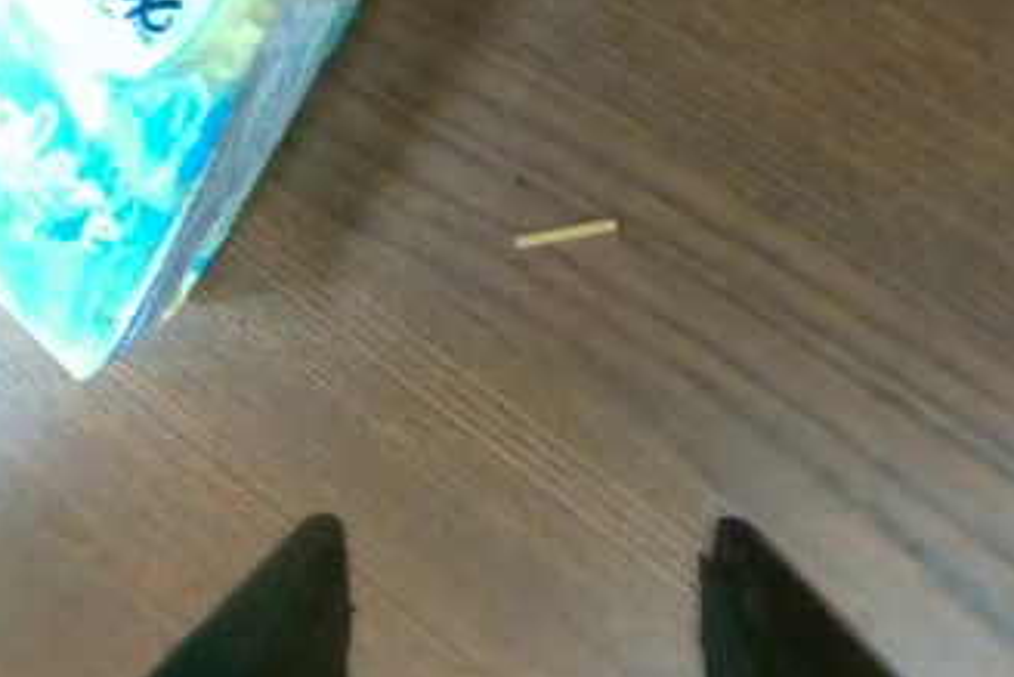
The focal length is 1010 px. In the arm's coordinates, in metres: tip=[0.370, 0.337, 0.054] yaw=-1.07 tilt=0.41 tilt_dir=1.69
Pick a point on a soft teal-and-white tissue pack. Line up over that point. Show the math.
Soft teal-and-white tissue pack: pixel (146, 13)
Going straight down, the gripper lands at: (672, 332)
Gap right in the image ≈ -0.057 m
Gap up in the image ≈ 0.048 m
Image right, in the arm's axes = (cos(yaw), sin(yaw)) = (cos(-1.07), sin(-1.07)) = (0.480, -0.877)
Image up, in the arm's axes = (-sin(yaw), cos(yaw)) = (0.877, 0.480)
Move = gap right · image right + gap up · image up = -0.057 · (0.480, -0.877) + 0.048 · (0.877, 0.480) = (0.015, 0.073) m
Target = tip + move = (0.370, 0.337) + (0.015, 0.073) = (0.385, 0.410) m
Distance to move = √(0.015² + 0.073²) = 0.075 m
Lined up before the move (within 0.02 m)? 0.075 ≥ 0.02, so no
